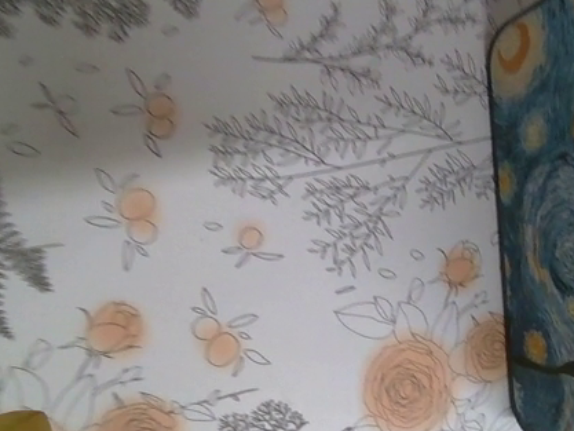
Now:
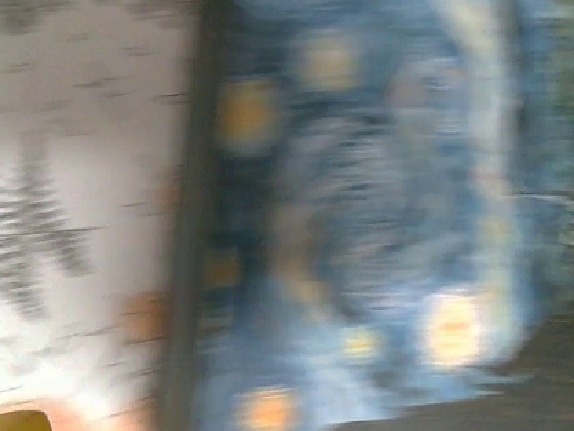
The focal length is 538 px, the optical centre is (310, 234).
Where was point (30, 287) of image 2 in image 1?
out of view
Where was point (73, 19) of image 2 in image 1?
[20, 44]
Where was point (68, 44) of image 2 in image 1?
[16, 69]
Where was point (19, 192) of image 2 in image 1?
out of view
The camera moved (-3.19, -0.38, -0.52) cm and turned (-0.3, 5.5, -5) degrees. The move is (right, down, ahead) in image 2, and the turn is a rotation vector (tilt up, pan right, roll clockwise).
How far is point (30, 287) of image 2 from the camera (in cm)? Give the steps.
Match in image 1: out of view, so can't triangulate
Depth by eye ≈ 17.2 cm
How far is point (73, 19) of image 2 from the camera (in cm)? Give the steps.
Match in image 1: (20, 44)
Lens distortion: small
With the camera's turn undone = (20, 44) rotated by (0.3, -5.5, 5) degrees = (-32, 1)
Shift in x = -32 − 73 = -105 px
Pixels from centre = -32 − 310 = -342 px
Depth = (focal length × move right − pixels from centre × move ahead) ÷ shift = (538 × (-3.19) − (-342) × (-0.52)) ÷ (-105) = (-1716.22 − 177.84) ÷ (-105) = -1894.06 ÷ (-105) = 18.0 cm
